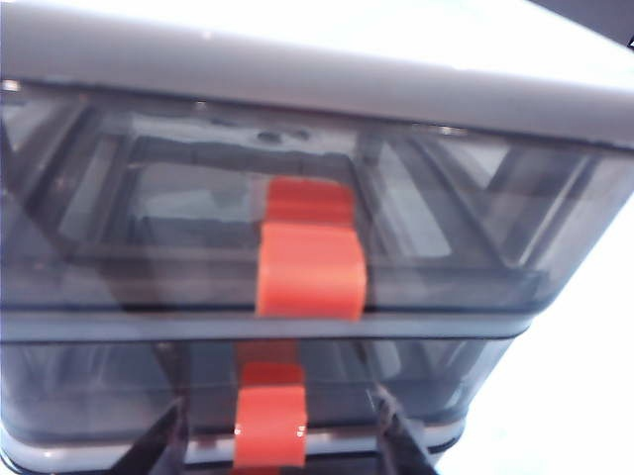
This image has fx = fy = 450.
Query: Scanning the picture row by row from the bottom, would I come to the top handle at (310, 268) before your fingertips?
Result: no
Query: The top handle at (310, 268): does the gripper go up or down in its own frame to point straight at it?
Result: up
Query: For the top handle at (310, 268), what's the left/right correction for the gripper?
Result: 0.6cm right
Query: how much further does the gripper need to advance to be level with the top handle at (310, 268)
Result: 1.5cm
